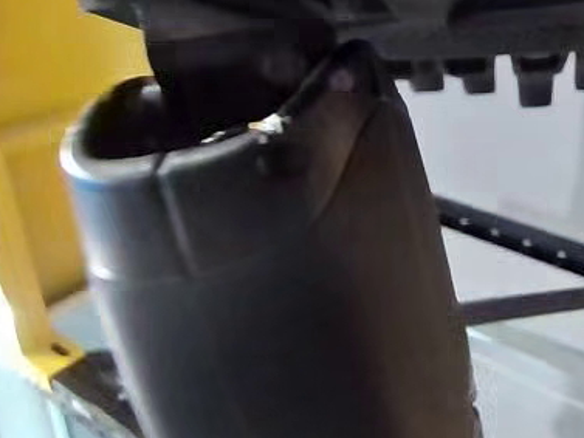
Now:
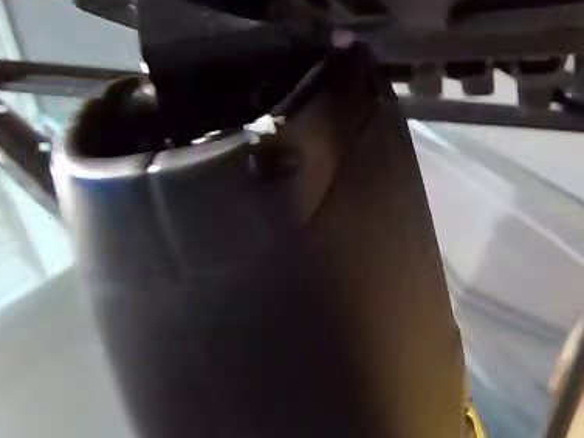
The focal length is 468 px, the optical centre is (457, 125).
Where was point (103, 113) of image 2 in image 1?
on the gripper
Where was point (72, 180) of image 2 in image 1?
on the gripper
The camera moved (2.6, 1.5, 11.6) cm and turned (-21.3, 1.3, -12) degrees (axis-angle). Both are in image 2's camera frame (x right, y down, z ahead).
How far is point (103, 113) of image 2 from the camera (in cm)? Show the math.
Match in image 1: it moves with the camera, so can't triangulate
Estimated depth: about 6.1 cm
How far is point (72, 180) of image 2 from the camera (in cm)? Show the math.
Match in image 1: it moves with the camera, so can't triangulate
Estimated depth: about 5.2 cm
